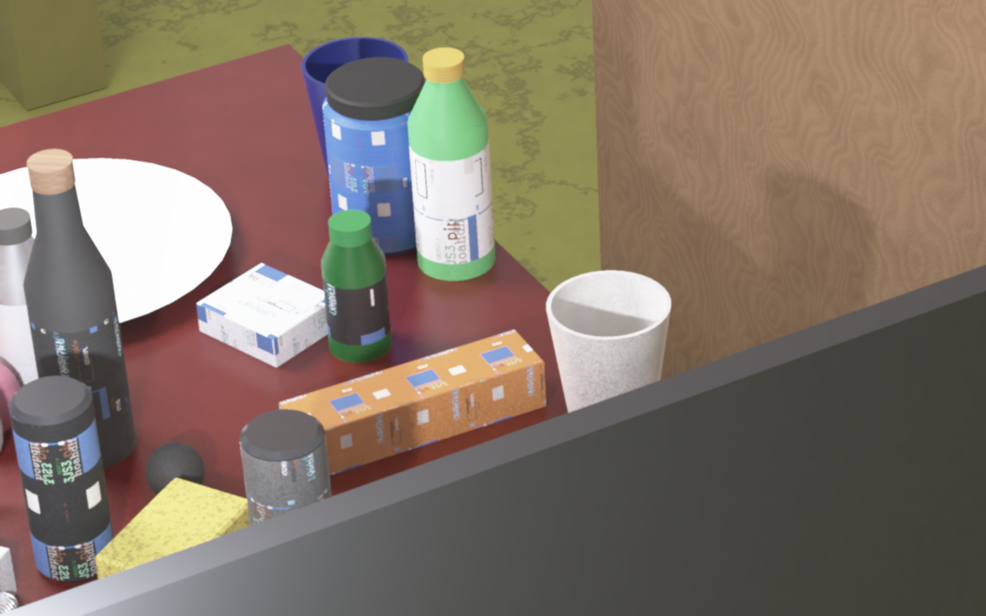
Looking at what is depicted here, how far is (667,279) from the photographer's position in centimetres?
271.8

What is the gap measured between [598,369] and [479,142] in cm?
24.8

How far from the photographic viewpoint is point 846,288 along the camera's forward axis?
2.417 m

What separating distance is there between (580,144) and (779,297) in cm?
110.2

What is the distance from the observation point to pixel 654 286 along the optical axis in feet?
6.620

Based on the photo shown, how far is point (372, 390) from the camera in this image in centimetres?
202.2

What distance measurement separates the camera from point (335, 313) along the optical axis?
2102mm

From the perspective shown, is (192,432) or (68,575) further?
(192,432)

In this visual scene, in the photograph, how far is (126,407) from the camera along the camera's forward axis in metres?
2.023

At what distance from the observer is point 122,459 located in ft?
6.670

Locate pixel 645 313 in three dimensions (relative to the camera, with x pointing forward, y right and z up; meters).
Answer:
(2.033, 0.105, -0.004)

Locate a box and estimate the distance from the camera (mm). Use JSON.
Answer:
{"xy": [265, 315], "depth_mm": 2131}

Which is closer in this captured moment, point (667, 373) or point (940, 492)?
point (940, 492)

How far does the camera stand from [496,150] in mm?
3603

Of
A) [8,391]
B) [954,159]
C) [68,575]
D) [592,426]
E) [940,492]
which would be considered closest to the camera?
[592,426]

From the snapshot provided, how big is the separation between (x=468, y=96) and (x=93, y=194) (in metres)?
0.353

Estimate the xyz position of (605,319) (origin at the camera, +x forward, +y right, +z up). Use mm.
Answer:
(2047, 79, -8)

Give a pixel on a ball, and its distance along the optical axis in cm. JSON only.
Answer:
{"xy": [174, 466], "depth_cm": 196.7}

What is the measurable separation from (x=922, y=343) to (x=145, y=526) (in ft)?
2.022
